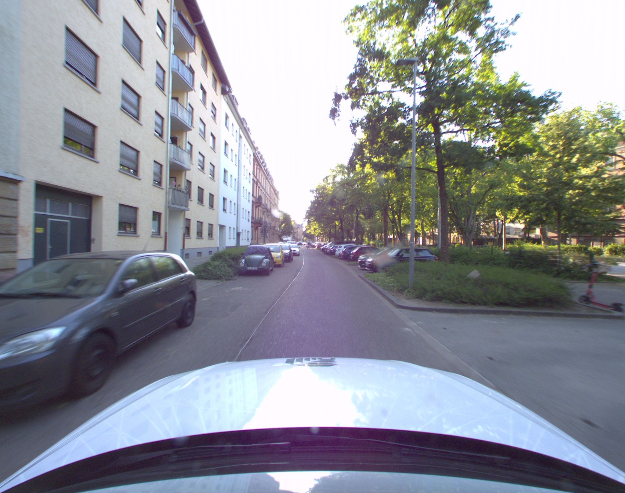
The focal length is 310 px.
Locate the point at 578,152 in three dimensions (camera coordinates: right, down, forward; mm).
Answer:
(12466, -4372, 14540)

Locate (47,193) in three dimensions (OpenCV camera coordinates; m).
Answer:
(-8.65, -1.73, 9.80)

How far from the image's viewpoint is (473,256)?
21.1 meters

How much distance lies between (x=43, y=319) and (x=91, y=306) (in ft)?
1.36

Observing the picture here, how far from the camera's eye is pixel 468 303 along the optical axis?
7770 mm

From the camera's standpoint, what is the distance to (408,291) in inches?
357

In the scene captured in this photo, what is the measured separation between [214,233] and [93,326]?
88.1 feet

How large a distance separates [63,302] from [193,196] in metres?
20.8

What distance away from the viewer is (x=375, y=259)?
52.9ft

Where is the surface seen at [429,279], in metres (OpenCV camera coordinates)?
(3.41, 0.95, 9.06)

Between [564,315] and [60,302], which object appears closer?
[60,302]

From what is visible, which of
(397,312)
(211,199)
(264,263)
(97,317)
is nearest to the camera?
(97,317)

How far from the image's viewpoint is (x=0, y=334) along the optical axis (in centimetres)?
267

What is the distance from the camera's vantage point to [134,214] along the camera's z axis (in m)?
14.5

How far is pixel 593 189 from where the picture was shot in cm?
1438

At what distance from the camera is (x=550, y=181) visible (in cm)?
1428

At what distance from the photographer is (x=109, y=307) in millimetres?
3482

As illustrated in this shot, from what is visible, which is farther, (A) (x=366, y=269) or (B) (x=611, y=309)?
(A) (x=366, y=269)

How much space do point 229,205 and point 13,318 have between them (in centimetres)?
3230

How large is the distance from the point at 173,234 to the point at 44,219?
10.6m

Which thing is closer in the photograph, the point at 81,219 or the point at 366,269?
the point at 81,219

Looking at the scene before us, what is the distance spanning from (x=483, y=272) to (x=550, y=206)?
8.61 m

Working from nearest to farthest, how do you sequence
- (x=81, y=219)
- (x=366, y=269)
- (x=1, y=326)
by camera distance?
1. (x=1, y=326)
2. (x=81, y=219)
3. (x=366, y=269)
